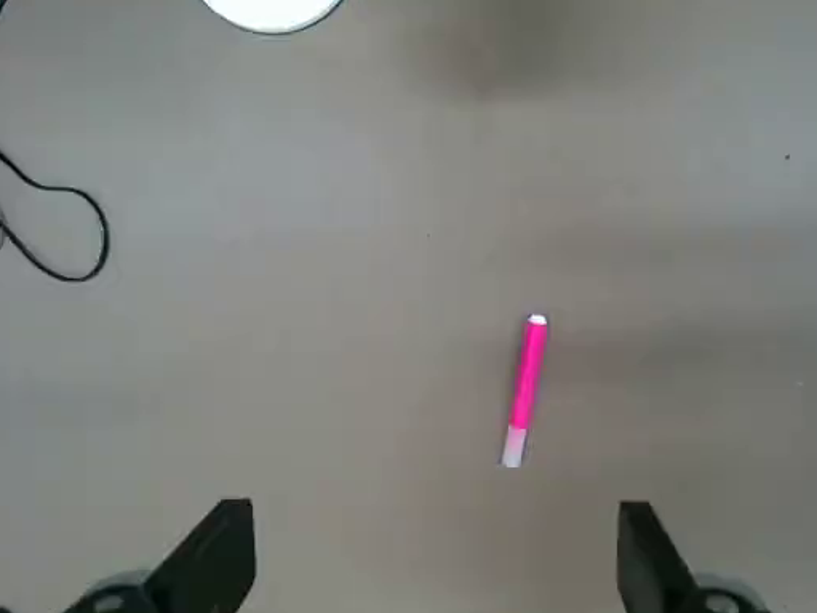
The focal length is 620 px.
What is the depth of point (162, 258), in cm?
51.0
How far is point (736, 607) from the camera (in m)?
0.09
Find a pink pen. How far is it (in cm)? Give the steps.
Position in the image: (523, 391)
Endpoints: (511, 468), (538, 314)
Span in pixels = √((538 - 511)² + (468 - 314)²) = 156 px
Actual span ≈ 13.6 cm
Depth = focal length × actual span / span in pixels = 620 × 13.6 / 156 = 54.1 cm
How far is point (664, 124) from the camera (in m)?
0.50
